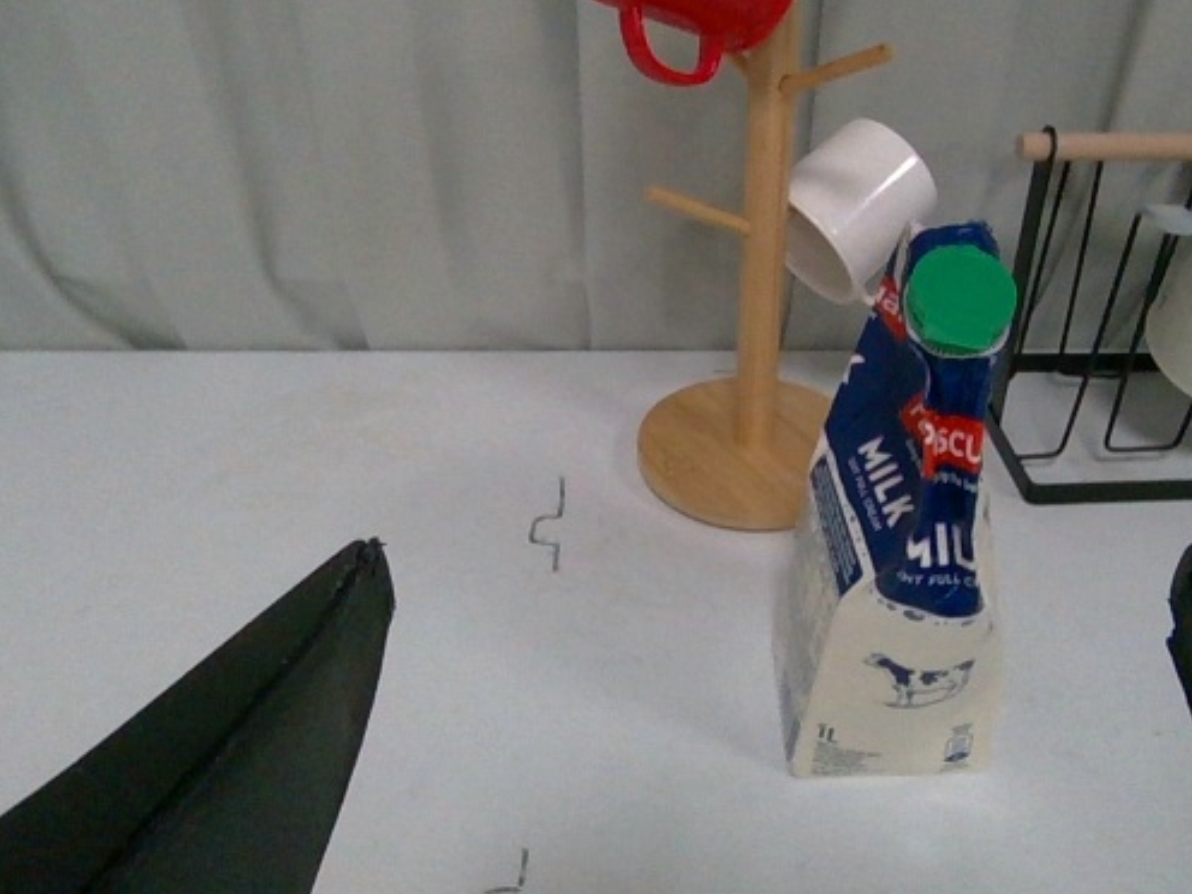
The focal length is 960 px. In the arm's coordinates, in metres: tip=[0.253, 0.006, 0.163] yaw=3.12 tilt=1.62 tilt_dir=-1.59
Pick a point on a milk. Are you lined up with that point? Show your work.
Milk: pixel (900, 529)
Where the gripper would land if lowered straight down: below the picture
Gap right in the picture ≈ 0.065 m
Gap up in the picture ≈ 0.162 m
Picture right, in the arm's axes = (cos(yaw), sin(yaw)) = (cos(3.12), sin(3.12)) = (-1.000, 0.022)
Picture up, in the arm's axes = (-sin(yaw), cos(yaw)) = (-0.022, -1.000)
Move = gap right × picture right + gap up × picture up = 0.065 × (-1.000, 0.022) + 0.162 × (-0.022, -1.000) = (-0.069, -0.161) m
Goal = tip + move = (0.253, 0.006) + (-0.069, -0.161) = (0.184, -0.155) m
Length of the move = √((-0.069)² + (-0.161)²) = 0.175 m
Lined up (within 0.02 m)? 0.175 ≥ 0.02, so no
